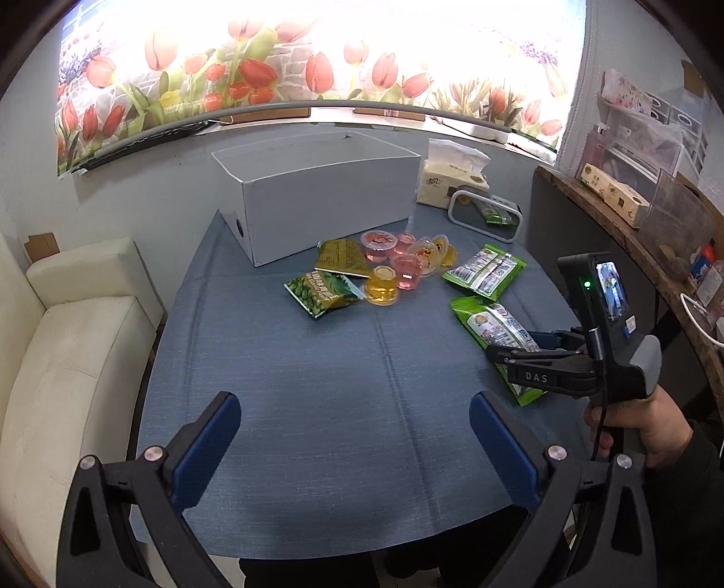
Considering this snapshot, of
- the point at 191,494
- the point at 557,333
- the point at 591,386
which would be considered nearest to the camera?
the point at 191,494

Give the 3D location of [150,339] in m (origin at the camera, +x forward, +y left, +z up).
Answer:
(0.752, 0.704, -0.093)

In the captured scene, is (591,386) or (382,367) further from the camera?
(382,367)

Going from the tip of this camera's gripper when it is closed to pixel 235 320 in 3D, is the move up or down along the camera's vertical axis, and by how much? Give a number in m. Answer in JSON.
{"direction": "up", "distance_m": 0.026}

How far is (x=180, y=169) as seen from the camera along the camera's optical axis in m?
0.53

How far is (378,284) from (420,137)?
49.7 cm

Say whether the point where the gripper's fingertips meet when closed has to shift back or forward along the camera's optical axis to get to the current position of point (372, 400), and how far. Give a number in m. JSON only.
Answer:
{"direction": "forward", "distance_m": 0.111}

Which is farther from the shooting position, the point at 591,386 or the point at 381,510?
the point at 381,510

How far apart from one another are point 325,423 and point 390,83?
66.6cm

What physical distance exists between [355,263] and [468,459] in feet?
0.84

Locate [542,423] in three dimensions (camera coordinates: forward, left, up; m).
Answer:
(0.229, -0.194, -0.116)

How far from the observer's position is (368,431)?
0.727ft

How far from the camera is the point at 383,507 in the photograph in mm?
178

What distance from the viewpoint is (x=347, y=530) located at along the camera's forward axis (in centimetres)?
16.4

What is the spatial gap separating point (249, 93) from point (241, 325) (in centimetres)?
51.0

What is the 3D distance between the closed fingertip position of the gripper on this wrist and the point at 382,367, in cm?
13.9

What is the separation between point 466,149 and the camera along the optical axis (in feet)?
1.45

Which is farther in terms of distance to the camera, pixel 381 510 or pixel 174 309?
pixel 174 309

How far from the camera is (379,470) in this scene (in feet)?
0.65

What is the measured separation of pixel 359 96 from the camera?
48.2 cm

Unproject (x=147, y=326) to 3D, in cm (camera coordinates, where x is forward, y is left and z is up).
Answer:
(73.3, 70.0, -4.7)

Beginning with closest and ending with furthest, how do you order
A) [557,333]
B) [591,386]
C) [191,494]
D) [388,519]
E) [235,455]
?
[191,494] → [591,386] → [388,519] → [235,455] → [557,333]

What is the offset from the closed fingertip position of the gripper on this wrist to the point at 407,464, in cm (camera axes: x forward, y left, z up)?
(7.3, -4.1, -9.1)

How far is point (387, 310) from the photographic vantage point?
0.32 m

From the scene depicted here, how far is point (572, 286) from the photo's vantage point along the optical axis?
0.520 feet

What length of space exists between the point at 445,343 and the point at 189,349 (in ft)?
0.91

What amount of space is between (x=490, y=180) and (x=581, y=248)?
25.28 inches
